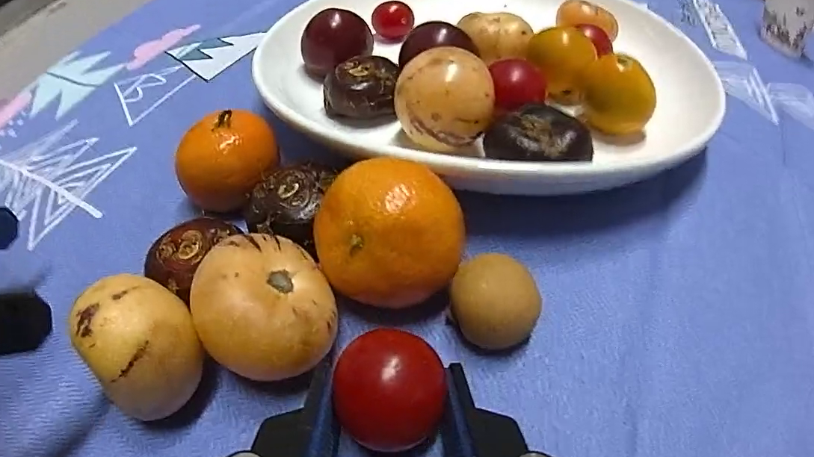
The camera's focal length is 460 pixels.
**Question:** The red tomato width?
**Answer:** Maybe 2.7 cm.

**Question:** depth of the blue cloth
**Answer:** I'd say 12.9 cm.

